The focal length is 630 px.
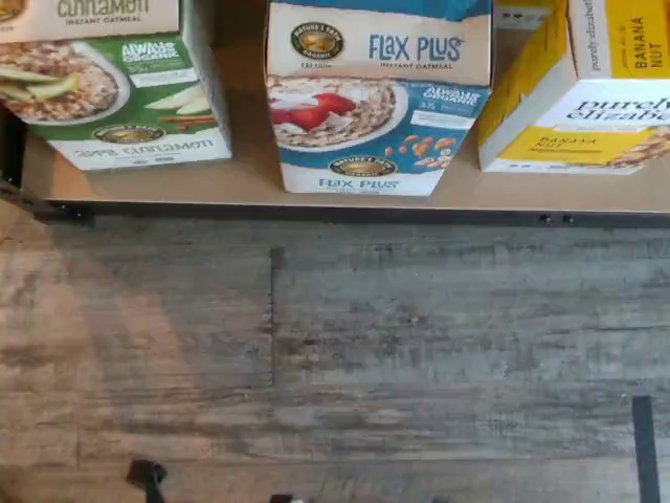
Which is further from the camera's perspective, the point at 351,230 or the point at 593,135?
the point at 351,230

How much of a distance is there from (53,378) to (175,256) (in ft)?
0.52

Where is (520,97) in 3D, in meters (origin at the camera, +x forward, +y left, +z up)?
(0.439, -0.123, 0.114)

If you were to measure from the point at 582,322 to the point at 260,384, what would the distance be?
0.32 metres

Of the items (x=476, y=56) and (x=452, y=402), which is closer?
(x=476, y=56)

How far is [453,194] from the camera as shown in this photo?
0.55 metres

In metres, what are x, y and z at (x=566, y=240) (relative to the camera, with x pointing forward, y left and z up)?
(0.626, -0.220, 0.022)

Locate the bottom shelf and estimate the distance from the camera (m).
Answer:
(251, 181), 0.540 m

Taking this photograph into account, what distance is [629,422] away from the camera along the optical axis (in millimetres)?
603

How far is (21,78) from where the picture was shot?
0.36 meters

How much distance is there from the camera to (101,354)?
1.961ft

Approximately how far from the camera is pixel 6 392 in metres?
0.59

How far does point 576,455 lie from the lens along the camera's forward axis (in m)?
0.60

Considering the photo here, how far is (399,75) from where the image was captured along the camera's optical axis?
0.35 metres

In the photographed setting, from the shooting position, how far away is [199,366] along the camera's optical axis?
598mm

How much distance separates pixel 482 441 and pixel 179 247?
1.123 ft

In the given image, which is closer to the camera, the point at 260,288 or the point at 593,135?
the point at 593,135

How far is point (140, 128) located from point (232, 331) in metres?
0.23
